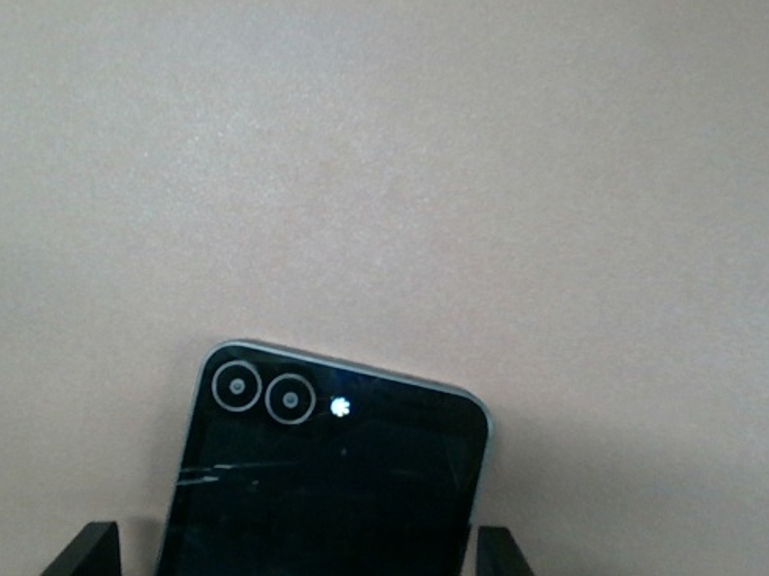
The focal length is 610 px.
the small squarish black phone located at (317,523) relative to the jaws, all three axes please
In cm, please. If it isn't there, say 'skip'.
0.4 cm to the right, 0.9 cm up and 1.0 cm back, relative to the hand.
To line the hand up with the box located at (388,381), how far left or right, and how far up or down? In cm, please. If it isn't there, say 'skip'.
skip
